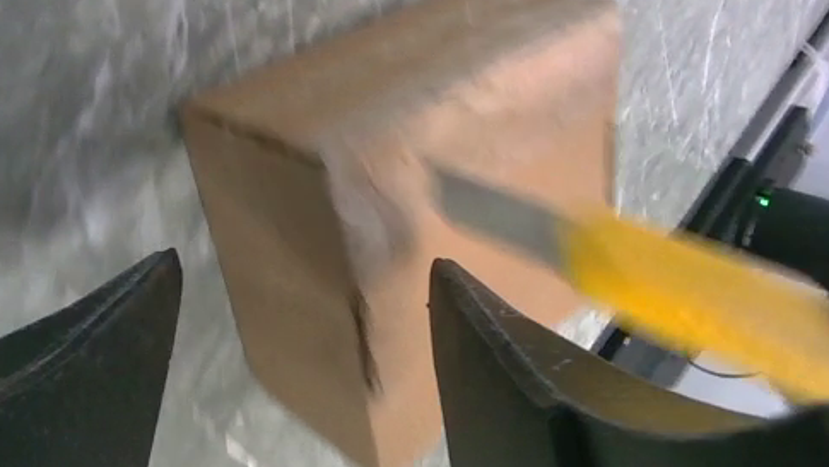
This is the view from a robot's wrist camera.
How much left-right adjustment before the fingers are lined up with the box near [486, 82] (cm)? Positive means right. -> +4
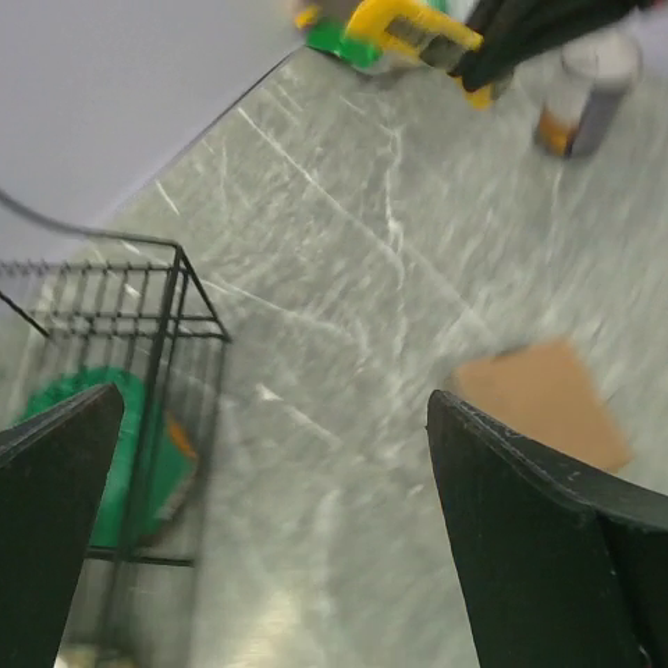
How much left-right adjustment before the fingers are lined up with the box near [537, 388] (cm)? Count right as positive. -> +20
